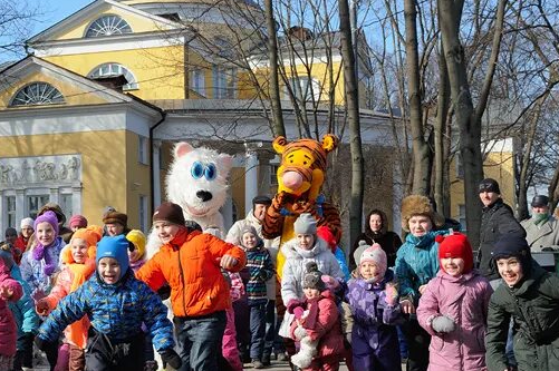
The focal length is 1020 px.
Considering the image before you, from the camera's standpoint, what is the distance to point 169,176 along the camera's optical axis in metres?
11.4

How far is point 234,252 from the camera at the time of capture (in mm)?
7604

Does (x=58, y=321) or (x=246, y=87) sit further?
(x=246, y=87)

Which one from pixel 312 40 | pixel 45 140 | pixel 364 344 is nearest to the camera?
pixel 364 344

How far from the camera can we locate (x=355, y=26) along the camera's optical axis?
21.4 m

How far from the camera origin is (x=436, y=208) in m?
13.2

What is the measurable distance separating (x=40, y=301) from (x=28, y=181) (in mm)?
35035

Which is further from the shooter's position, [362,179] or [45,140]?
[45,140]

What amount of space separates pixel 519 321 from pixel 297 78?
18.5 m

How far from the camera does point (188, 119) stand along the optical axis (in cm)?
4199

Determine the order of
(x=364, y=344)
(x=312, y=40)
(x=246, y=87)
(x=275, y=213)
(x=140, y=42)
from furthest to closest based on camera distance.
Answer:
(x=140, y=42) > (x=246, y=87) > (x=312, y=40) > (x=275, y=213) > (x=364, y=344)

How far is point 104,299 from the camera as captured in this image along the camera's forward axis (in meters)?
6.84

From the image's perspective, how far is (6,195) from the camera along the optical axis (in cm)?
4160

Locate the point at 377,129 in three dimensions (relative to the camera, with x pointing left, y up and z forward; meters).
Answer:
(-3.73, 2.12, 39.20)

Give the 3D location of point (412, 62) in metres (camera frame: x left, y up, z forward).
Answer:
(-1.63, 1.51, 12.69)

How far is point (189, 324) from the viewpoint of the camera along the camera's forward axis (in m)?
7.62

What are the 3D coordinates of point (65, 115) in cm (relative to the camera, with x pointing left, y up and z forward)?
(868, 285, 4103)

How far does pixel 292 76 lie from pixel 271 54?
917 centimetres

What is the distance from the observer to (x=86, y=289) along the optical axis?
22.7ft

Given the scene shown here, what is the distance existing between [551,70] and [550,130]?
2096 cm

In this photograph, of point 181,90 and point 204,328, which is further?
point 181,90

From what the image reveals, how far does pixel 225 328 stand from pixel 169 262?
80 centimetres

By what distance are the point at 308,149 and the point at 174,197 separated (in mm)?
1566
